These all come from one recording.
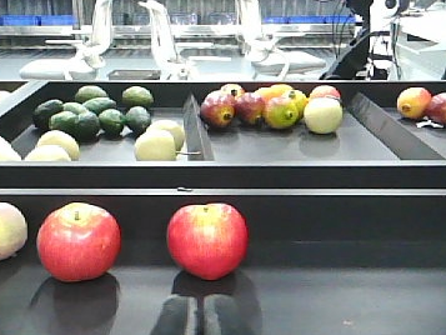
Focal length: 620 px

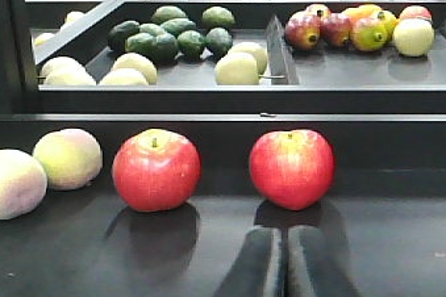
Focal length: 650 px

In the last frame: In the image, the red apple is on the right.
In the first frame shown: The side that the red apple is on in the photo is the left.
